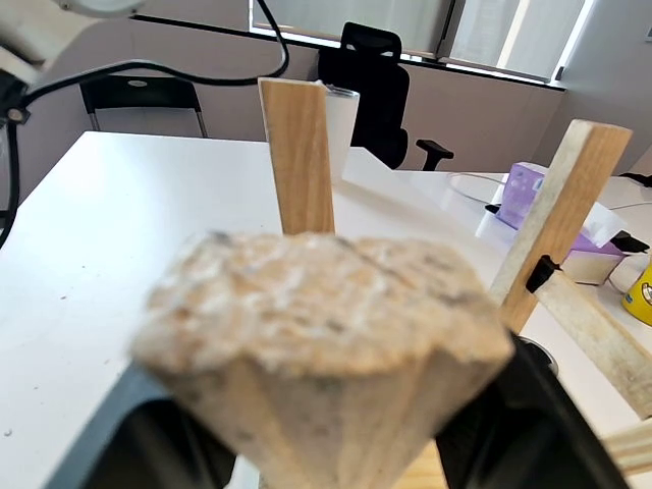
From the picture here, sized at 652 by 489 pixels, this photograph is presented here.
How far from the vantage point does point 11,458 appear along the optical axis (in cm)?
18.9

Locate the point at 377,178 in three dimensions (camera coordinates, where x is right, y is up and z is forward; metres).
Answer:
(0.101, 0.177, 0.678)

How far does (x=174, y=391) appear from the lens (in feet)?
0.177

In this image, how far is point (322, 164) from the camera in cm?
10.1

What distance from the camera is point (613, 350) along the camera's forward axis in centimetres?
14.6

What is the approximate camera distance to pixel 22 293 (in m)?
0.291

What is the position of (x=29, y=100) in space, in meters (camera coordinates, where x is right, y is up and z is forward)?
(-0.193, 0.101, 0.193)

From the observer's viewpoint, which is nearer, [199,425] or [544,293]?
[199,425]

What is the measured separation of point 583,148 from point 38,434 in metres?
0.366

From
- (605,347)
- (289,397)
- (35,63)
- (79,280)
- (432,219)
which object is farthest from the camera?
(432,219)

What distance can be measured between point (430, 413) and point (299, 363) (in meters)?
0.033

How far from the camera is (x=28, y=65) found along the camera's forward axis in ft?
0.582

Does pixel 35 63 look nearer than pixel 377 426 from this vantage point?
No

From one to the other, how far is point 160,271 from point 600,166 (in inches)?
14.98

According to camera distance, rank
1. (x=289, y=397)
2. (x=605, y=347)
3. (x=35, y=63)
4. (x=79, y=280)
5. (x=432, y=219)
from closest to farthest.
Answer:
(x=289, y=397) < (x=605, y=347) < (x=35, y=63) < (x=79, y=280) < (x=432, y=219)

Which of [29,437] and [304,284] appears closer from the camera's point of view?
[304,284]

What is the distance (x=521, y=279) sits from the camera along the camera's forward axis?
0.609 feet

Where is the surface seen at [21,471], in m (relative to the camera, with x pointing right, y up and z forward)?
(-0.191, -0.131, 0.185)

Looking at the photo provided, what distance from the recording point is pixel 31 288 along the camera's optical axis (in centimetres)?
29.6

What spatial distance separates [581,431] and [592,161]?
16.2cm

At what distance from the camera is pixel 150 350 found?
0.175 ft

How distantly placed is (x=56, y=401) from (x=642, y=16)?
2.735 metres

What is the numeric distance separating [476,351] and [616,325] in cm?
14.2
